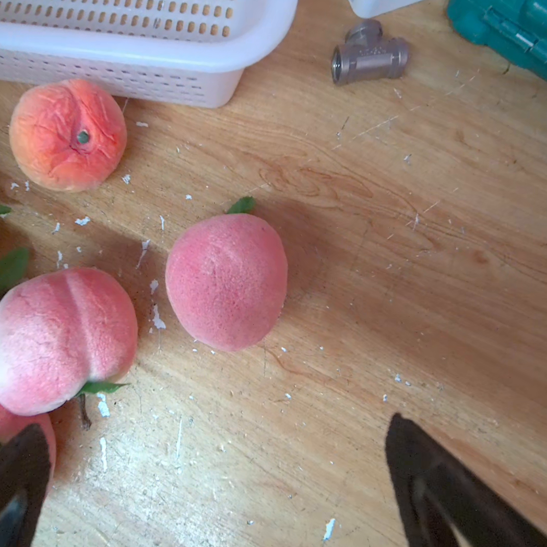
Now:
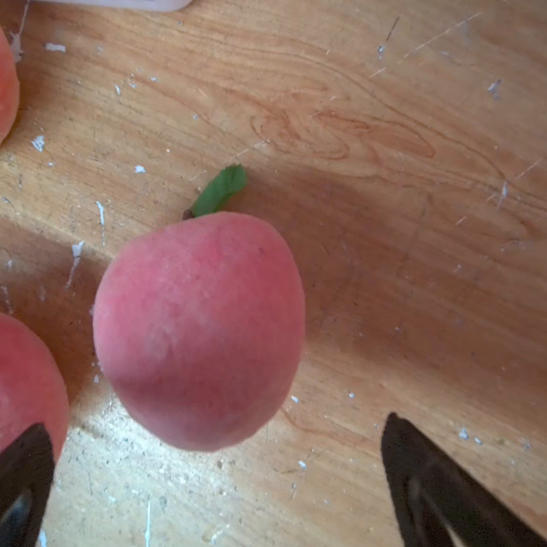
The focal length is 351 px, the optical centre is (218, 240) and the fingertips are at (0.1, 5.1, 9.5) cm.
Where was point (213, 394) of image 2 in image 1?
[235, 296]
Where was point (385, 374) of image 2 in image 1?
[344, 334]
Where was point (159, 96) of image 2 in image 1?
[203, 154]
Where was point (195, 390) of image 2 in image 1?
[225, 293]
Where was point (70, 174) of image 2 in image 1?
[144, 198]
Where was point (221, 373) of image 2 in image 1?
[239, 285]
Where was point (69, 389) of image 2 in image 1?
[138, 327]
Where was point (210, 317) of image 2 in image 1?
[235, 254]
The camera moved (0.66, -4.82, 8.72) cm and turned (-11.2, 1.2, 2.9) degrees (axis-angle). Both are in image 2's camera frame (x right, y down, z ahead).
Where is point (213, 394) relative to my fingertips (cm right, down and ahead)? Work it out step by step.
Same point in image 1: (235, 296)
Lens distortion: small
Corrected for the turn = (235, 296) rotated by (11.2, -1.2, -2.9) degrees = (229, 226)
Parallax in y = 226 - 394 = -168 px
Pixels from centre = 226 - 240 = -14 px
Depth = (focal length * move down - pixels from centre * move ahead) / parallax = (351 * (-4.82) - (-14) * 8.72) / (-168) = (-1691.82 - (-122.08)) / (-168) = -1569.74 / (-168) = 9.3 cm
Right of the camera: about -0.1 cm
Down from the camera: about 3.8 cm
Offset = (right, down, depth) - fingertips = (-0.1, 3.8, 9.3) - (0.1, 5.1, 9.5) = (-0.2, -1.3, -0.2) cm
Between the fingers? maybe
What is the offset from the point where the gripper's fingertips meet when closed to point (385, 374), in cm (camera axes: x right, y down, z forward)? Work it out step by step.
Same point in image 1: (344, 334)
Lens distortion: small
Corrected for the turn = (344, 334) rotated by (11.2, -1.2, -2.9) degrees = (335, 257)
Parallax in y = 257 - 374 = -117 px
Pixels from centre = 257 - 240 = 17 px
Depth = (focal length * move down - pixels from centre * move ahead) / parallax = (351 * (-4.82) - 17 * 8.72) / (-117) = (-1691.82 - 148.24) / (-117) = -1840.06 / (-117) = 15.7 cm
Right of the camera: about 7.5 cm
Down from the camera: about 5.6 cm
Offset = (right, down, depth) - fingertips = (7.5, 5.6, 15.7) - (0.1, 5.1, 9.5) = (7.4, 0.5, 6.2) cm
Between the fingers? no
